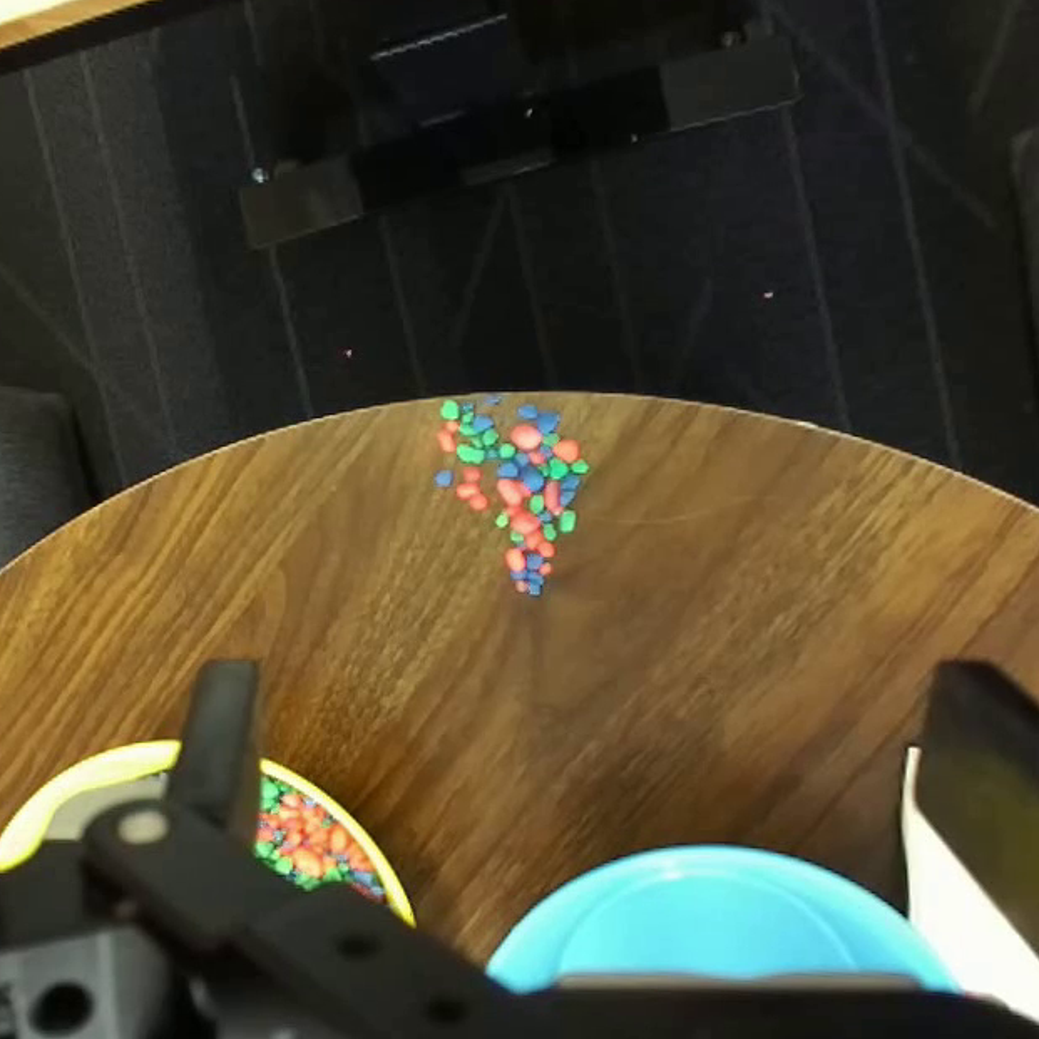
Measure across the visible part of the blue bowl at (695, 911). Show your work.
Physical span ≈ 12.2 cm
Edges: (522, 919), (904, 918)
Span in the image = √((904 − 522)² + (919 − 918)²) = 382 px
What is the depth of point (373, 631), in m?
0.49
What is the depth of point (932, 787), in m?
0.16
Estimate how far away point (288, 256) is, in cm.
151.6
